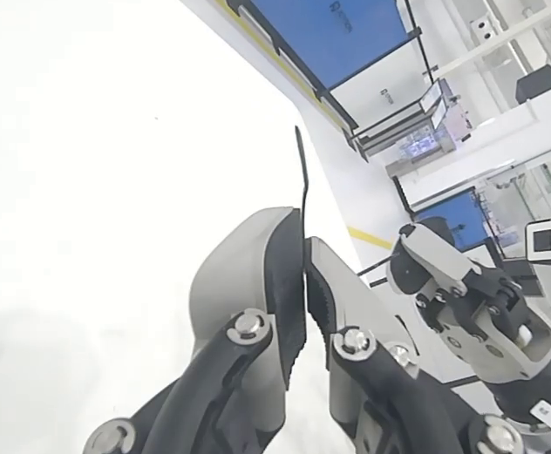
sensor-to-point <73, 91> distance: 28.3 centimetres
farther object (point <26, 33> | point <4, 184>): Point <26, 33>
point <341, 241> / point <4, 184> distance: 49.7 centimetres
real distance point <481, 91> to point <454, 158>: 108.1 centimetres
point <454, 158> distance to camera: 394.6 centimetres
